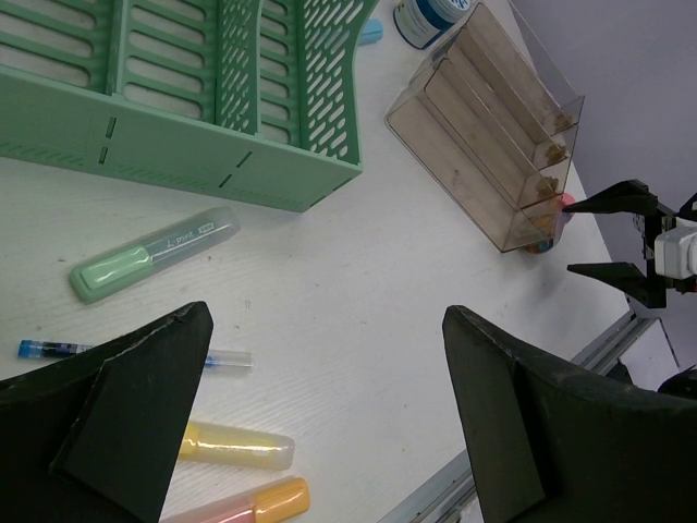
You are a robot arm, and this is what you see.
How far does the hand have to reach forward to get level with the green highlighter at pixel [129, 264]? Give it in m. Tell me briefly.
The axial distance from the jaws to the green highlighter at pixel [129, 264] is 0.091 metres.
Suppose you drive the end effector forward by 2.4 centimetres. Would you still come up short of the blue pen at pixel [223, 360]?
Yep
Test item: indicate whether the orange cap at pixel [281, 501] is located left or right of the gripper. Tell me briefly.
With the gripper as reference, the orange cap at pixel [281, 501] sits to the left.
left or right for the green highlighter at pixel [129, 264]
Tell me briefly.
To grasp the green highlighter at pixel [129, 264], the jaws have to slide left.
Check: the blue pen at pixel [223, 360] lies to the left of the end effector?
Yep
